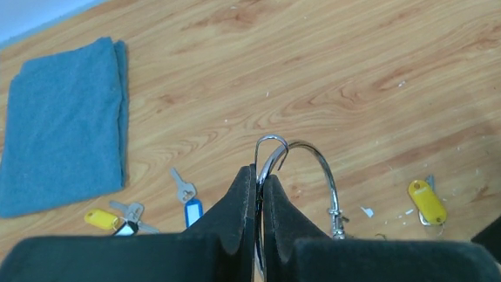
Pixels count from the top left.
To grasp the yellow-tagged key at 422,193, what opening width is needed?
23 mm
How far from the blue cloth at 67,117 is the yellow-tagged key at 422,193?
481 mm
Can you tell how far the blue cloth is from the camera?
493 mm
